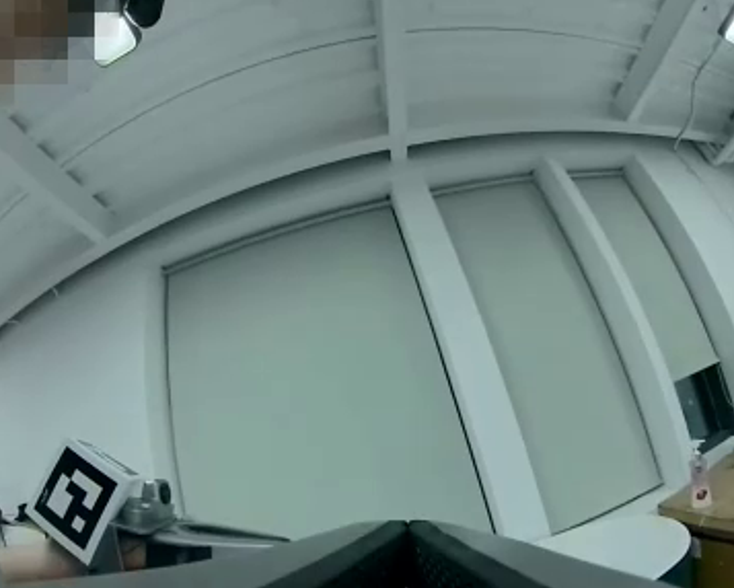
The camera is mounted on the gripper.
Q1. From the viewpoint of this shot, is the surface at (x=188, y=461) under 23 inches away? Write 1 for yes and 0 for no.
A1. 0

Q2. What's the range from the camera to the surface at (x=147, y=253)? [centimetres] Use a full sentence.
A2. From where the picture was taken, the surface at (x=147, y=253) is about 197.3 centimetres away.

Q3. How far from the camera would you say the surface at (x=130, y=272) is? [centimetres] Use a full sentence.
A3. The range from the camera to the surface at (x=130, y=272) is 193.4 centimetres.

